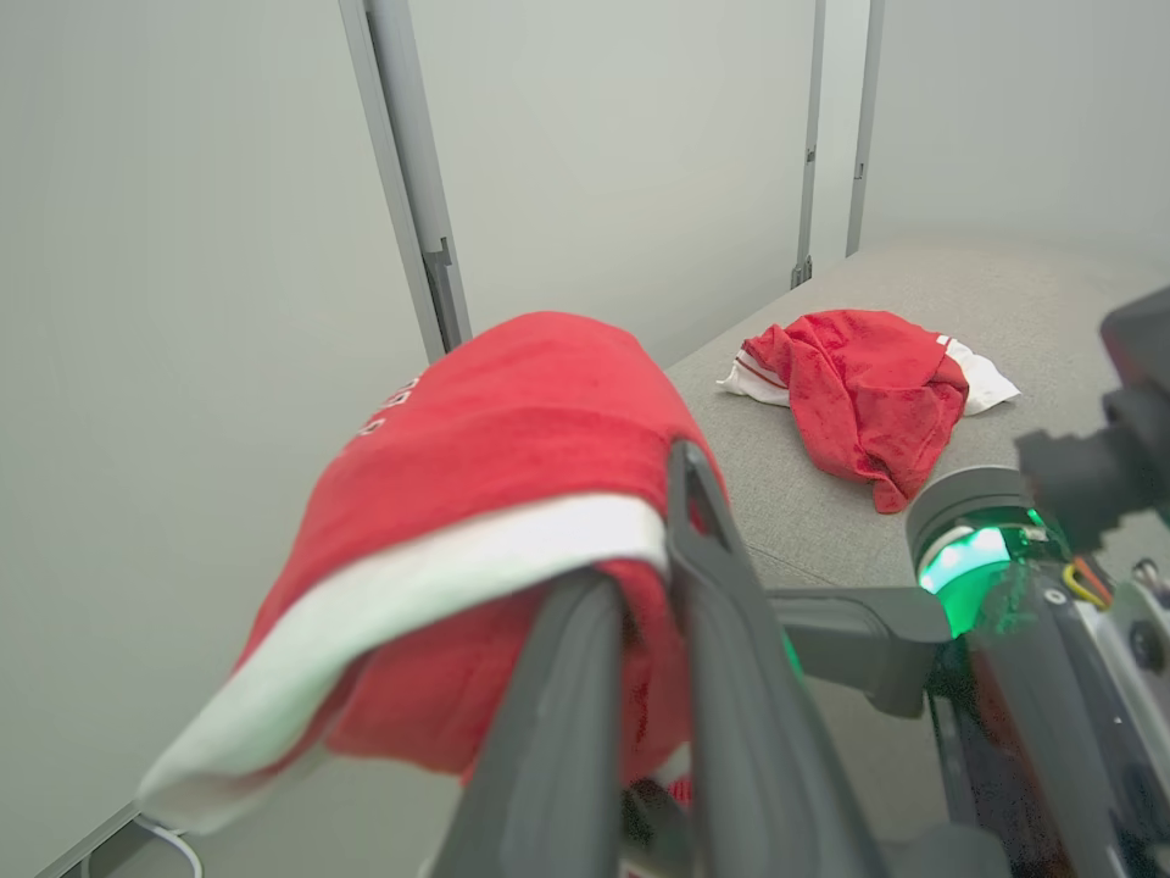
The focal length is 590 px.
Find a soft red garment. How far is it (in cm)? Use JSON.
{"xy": [865, 370], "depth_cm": 48.8}
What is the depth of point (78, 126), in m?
0.423
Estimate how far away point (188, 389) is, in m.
0.532
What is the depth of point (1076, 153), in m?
1.152
